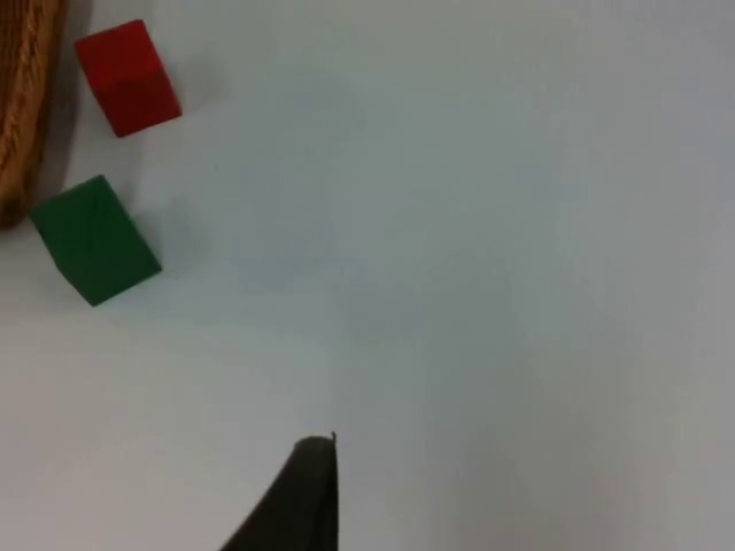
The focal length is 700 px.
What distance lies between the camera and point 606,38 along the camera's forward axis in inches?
20.57

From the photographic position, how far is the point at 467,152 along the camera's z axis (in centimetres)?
48.1

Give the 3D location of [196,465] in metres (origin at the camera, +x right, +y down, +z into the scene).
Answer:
(-0.094, 0.095, 0.393)

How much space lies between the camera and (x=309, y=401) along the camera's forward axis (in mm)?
407

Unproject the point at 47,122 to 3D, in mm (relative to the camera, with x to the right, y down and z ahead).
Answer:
(-216, -118, 480)

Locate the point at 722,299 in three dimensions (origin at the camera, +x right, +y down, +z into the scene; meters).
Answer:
(0.216, 0.002, 0.428)

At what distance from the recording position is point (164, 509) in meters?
0.38

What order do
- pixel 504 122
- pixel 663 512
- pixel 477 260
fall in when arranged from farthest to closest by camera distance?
1. pixel 504 122
2. pixel 477 260
3. pixel 663 512

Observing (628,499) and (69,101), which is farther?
(69,101)

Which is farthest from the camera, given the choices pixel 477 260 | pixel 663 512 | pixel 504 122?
pixel 504 122

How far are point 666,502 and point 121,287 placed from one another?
33.7 centimetres

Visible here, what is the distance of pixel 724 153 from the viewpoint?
0.47m

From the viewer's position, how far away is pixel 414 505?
1.245 ft

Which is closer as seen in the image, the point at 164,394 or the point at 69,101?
the point at 164,394

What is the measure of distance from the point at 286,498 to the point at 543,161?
420 millimetres

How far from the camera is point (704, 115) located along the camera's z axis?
1.606 feet

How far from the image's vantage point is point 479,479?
1.263 ft

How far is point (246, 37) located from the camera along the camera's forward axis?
1.743ft

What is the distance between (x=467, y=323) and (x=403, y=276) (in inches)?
1.99

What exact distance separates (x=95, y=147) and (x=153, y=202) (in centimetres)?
6.5

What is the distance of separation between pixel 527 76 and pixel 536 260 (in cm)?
15.1

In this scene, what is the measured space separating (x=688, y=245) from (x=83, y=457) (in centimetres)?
38.5

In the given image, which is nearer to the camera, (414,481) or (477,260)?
(414,481)
